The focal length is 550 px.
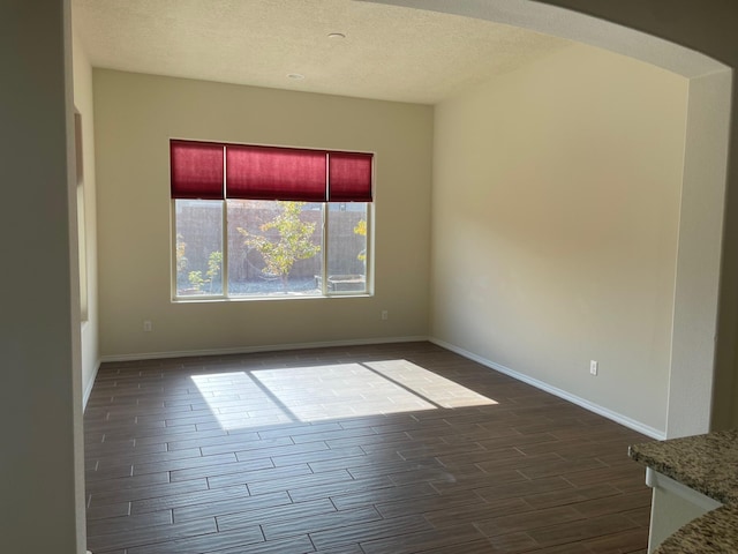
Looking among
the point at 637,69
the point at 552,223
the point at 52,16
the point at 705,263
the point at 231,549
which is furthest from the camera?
the point at 552,223

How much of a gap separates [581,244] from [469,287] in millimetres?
1781

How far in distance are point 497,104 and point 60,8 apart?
451cm

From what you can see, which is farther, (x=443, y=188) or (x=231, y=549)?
(x=443, y=188)

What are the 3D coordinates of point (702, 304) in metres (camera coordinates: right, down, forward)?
(1.78, 0.14, 2.90)

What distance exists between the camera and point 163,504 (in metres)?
2.80

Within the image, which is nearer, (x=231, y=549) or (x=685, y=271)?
(x=231, y=549)

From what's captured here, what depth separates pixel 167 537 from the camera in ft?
8.24

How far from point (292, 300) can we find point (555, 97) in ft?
11.6

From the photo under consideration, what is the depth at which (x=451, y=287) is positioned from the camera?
21.5 feet

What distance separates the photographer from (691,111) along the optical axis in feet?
9.68

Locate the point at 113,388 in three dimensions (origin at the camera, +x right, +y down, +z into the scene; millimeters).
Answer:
(-2246, 979, 4793)

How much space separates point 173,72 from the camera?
5547 millimetres

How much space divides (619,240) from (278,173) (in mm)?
3775

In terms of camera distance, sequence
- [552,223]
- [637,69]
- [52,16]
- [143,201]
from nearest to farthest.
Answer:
[52,16]
[637,69]
[552,223]
[143,201]

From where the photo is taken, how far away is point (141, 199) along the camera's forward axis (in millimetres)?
5742

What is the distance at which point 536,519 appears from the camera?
2713mm

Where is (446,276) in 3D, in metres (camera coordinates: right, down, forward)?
(0.95, -0.01, 6.65)

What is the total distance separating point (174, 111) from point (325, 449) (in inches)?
160

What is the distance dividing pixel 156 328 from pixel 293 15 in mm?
3570

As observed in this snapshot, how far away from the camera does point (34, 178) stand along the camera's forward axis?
1.82 m

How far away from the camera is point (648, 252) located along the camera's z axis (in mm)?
3941

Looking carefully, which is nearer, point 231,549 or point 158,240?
point 231,549
